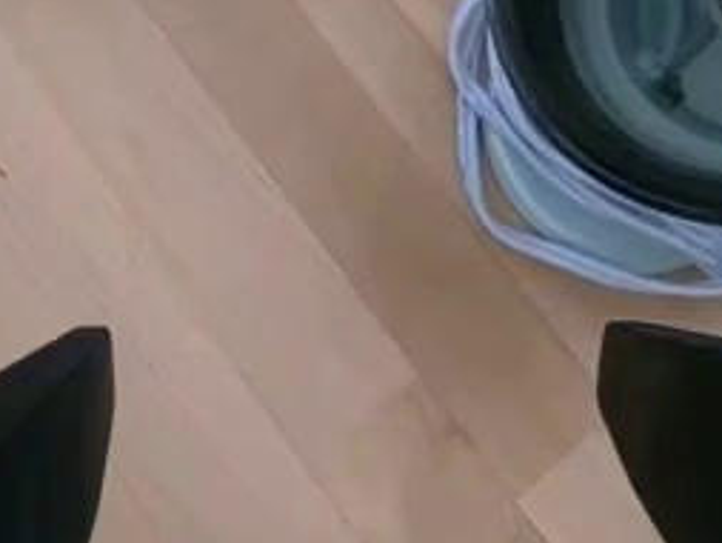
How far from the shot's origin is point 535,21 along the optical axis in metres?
0.204

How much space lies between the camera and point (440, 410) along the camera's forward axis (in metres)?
0.300

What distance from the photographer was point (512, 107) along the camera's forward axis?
30.8cm

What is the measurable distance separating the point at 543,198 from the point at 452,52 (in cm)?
6.3

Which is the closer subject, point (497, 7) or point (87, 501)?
point (87, 501)

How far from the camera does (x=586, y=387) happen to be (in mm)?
313

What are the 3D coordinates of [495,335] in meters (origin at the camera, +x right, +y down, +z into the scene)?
(0.044, 0.021, 0.312)

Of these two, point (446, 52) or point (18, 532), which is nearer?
point (18, 532)

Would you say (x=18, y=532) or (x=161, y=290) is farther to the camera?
(x=161, y=290)

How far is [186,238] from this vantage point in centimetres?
30.0

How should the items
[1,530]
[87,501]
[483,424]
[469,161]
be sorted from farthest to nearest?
1. [469,161]
2. [483,424]
3. [87,501]
4. [1,530]

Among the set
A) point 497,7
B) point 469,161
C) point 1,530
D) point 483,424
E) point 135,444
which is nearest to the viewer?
point 1,530

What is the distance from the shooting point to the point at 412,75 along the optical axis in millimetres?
335

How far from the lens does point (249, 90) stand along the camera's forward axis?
1.051 feet

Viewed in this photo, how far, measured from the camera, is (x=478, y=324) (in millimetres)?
312

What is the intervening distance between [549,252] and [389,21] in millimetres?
104

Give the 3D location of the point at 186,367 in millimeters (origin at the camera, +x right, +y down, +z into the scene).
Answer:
(-55, 30, 288)

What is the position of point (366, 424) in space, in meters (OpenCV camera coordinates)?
(0.001, 0.047, 0.294)

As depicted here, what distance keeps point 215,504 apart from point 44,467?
202 millimetres

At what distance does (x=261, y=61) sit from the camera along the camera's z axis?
325 mm

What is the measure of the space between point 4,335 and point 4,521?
0.721 ft

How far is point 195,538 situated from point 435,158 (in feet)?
0.491

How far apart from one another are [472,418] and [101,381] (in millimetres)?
212
